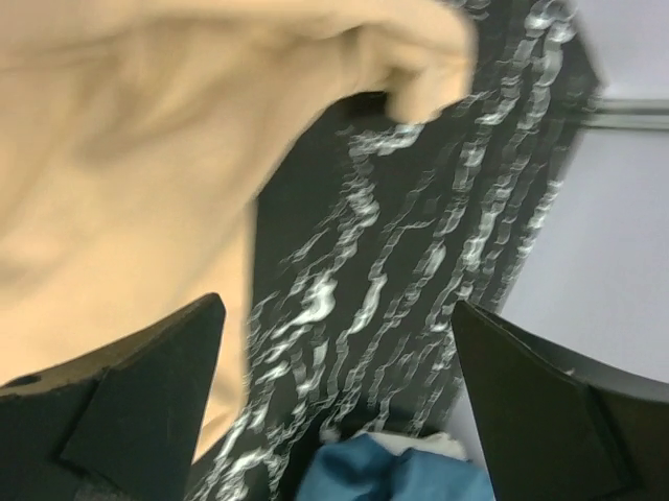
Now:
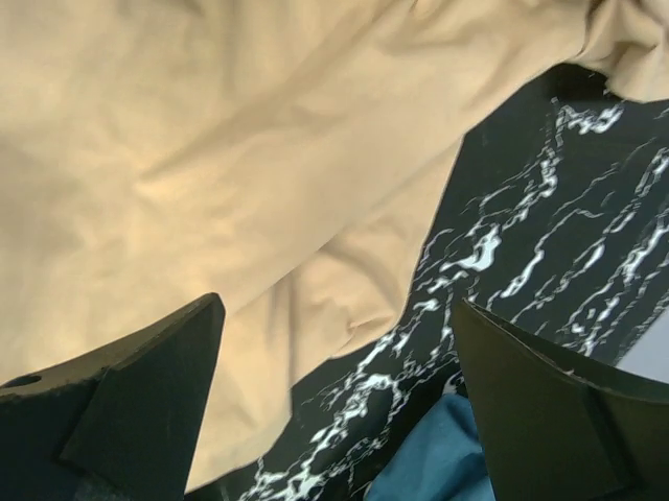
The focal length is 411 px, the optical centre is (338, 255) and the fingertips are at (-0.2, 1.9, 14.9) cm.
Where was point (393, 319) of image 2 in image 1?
[236, 408]
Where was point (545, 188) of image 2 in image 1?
[364, 219]
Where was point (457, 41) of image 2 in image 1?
[193, 118]
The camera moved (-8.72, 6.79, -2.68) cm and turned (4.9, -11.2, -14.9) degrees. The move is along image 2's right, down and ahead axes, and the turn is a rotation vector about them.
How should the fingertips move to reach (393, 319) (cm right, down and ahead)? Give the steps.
Same point in image 1: (236, 408)
Lens distortion: small
Without the rotation = (236, 408) rotated by (-4.9, 11.2, 14.9) degrees = (276, 421)
Shift in x = 276 − 393 = -117 px
Pixels from centre = 276 − 338 = -62 px
Depth = (focal length × move right − pixels from centre × move ahead) ÷ shift = (411 × (-8.72) − (-62) × (-2.68)) ÷ (-117) = (-3583.92 − 166.16) ÷ (-117) = -3750.08 ÷ (-117) = 32.1 cm
Right of the camera = (x − centre x) × depth ÷ focal length = (393 − 338) × 32.1 ÷ 411 = 4.3 cm
Down from the camera = (y − centre y) × depth ÷ focal length = (319 − 255) × 32.1 ÷ 411 = 5.0 cm
Offset = (right, down, depth) − fingertips = (4.3, 5.0, 32.1) − (-0.2, 1.9, 14.9) = (4.5, 3.1, 17.2) cm
Would closing now pinch that exact spot? no
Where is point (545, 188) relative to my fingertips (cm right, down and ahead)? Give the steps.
Same point in image 1: (364, 219)
Lens distortion: small
Without the rotation = (364, 219) rotated by (-4.9, 11.2, 14.9) degrees = (450, 272)
Shift in x = 450 − 545 = -95 px
Pixels from centre = 450 − 338 = 112 px
Depth = (focal length × move right − pixels from centre × move ahead) ÷ shift = (411 × (-8.72) − 112 × (-2.68)) ÷ (-95) = (-3583.92 − (-300.16)) ÷ (-95) = -3283.76 ÷ (-95) = 34.6 cm
Right of the camera = (x − centre x) × depth ÷ focal length = (545 − 338) × 34.6 ÷ 411 = 17.4 cm
Down from the camera = (y − centre y) × depth ÷ focal length = (188 − 255) × 34.6 ÷ 411 = -5.6 cm
Offset = (right, down, depth) − fingertips = (17.4, -5.6, 34.6) − (-0.2, 1.9, 14.9) = (17.6, -7.5, 19.7) cm
Would closing now pinch that exact spot? no
